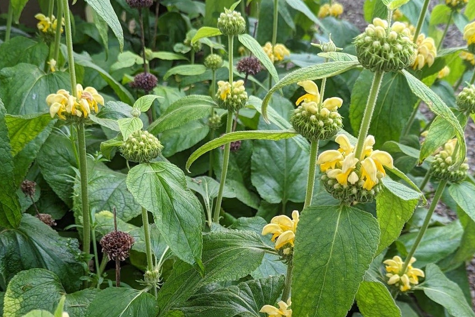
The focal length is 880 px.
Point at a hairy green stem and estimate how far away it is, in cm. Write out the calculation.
Position in the image: (426, 222)
Edge pixels: (405, 267), (443, 182)
Apparent size = sqrt((443 - 405)^2 + (267 - 182)^2) = 93 px
Actual size: about 10.2 cm
Depth = focal length * actual size / apparent size = 880 * 10.2 / 93 = 96.5 cm
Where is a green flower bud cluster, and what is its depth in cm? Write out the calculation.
Position in the image: (385, 47)
Edge pixels: (355, 45), (415, 48)
Apparent size = sqrt((415 - 355)^2 + (48 - 45)^2) = 60 px
Actual size: about 4.4 cm
Depth = focal length * actual size / apparent size = 880 * 4.4 / 60 = 64.5 cm
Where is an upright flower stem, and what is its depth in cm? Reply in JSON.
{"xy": [79, 125], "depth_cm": 82.9}
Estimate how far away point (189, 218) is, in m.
0.72
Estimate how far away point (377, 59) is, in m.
0.64
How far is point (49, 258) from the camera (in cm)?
91.2
